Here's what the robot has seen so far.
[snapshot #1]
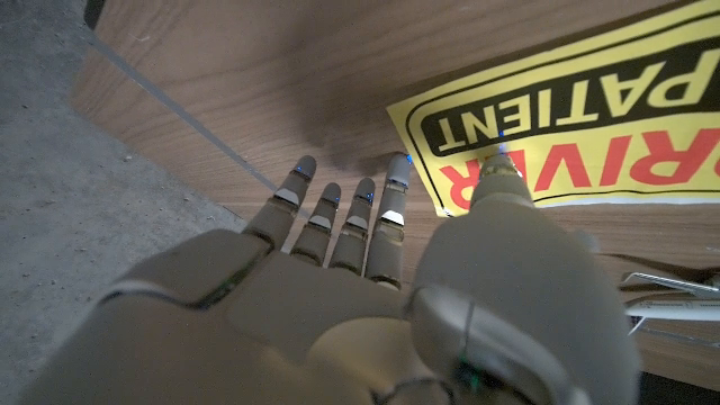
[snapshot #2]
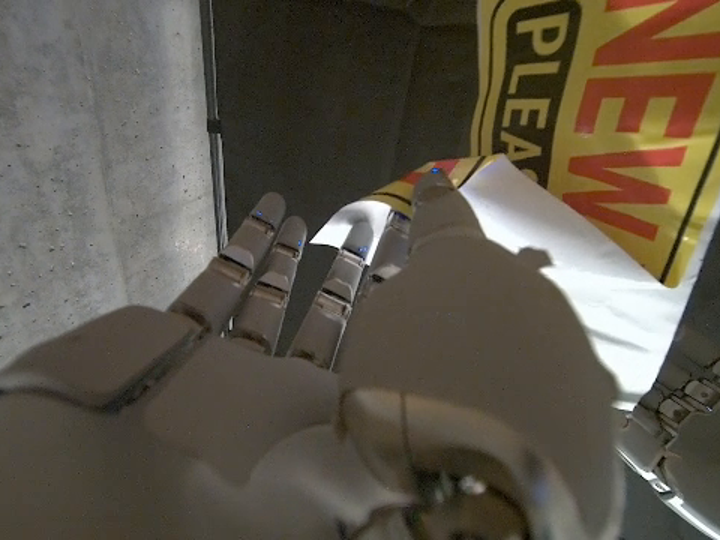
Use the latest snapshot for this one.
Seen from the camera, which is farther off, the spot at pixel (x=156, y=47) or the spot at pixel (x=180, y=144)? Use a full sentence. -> Comparing how far the spot at pixel (x=156, y=47) and the spot at pixel (x=180, y=144) are from the camera, the farther is the spot at pixel (x=180, y=144).
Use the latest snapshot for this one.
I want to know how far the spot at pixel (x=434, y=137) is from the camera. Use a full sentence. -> The estimated depth of the spot at pixel (x=434, y=137) from the camera is 54.7 cm.
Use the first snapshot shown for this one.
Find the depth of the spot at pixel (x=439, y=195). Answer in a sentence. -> The distance between the camera and the spot at pixel (x=439, y=195) comes out to 18.7 cm.
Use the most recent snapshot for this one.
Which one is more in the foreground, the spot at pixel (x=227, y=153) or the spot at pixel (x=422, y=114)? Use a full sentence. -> Between the spot at pixel (x=227, y=153) and the spot at pixel (x=422, y=114), the lens is nearest to the spot at pixel (x=422, y=114).
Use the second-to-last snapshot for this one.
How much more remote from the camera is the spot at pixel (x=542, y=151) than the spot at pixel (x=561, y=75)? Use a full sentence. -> Taking the spot at pixel (x=561, y=75) as the reference, the spot at pixel (x=542, y=151) is farther away by 2.9 cm.
